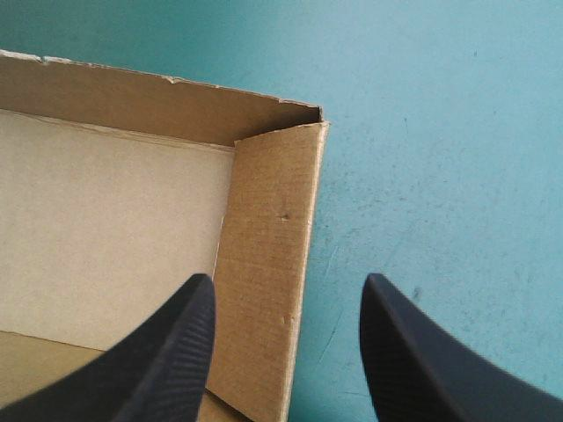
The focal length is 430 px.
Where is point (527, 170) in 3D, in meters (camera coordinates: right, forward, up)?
(0.203, 0.361, 0.017)

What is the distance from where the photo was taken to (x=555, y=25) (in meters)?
0.383

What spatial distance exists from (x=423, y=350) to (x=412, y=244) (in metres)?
0.283

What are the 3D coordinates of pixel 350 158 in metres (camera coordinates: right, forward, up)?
(0.059, 0.365, 0.027)

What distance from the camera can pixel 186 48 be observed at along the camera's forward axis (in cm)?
38.2

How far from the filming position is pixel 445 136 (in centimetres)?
36.7

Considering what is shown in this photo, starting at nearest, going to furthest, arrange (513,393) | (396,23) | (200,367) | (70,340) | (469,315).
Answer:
1. (513,393)
2. (200,367)
3. (70,340)
4. (469,315)
5. (396,23)

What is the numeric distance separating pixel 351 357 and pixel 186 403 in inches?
10.57

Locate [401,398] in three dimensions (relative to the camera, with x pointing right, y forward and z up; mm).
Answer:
(24, 87, -41)

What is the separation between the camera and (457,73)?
0.376m

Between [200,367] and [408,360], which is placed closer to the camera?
[408,360]

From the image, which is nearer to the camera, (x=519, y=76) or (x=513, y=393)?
(x=513, y=393)

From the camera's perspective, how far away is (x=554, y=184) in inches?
14.14

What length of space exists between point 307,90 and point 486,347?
25.0cm

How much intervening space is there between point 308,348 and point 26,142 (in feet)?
0.866

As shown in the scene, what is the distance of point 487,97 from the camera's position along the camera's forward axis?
373 mm

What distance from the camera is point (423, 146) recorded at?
1.201 feet

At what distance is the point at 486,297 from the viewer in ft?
1.128

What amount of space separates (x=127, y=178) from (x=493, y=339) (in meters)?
0.306

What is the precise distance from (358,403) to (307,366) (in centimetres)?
4.7

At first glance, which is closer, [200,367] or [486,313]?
[200,367]

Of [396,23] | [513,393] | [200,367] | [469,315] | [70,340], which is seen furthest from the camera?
[396,23]

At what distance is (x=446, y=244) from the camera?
13.84 inches
